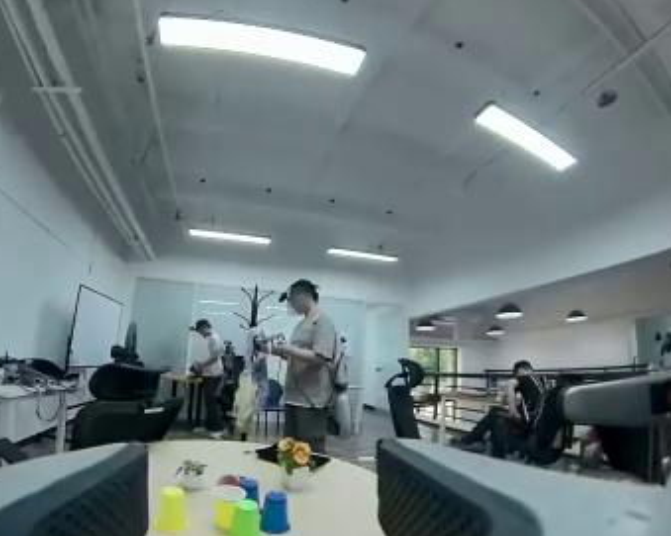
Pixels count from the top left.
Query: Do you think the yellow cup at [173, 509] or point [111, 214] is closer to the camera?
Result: The yellow cup at [173, 509]
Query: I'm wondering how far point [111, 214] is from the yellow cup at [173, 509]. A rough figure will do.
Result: 12 ft
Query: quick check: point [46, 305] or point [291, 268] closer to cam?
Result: Point [46, 305]
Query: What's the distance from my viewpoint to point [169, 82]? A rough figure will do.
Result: 8 ft
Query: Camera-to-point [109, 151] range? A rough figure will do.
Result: 9 ft
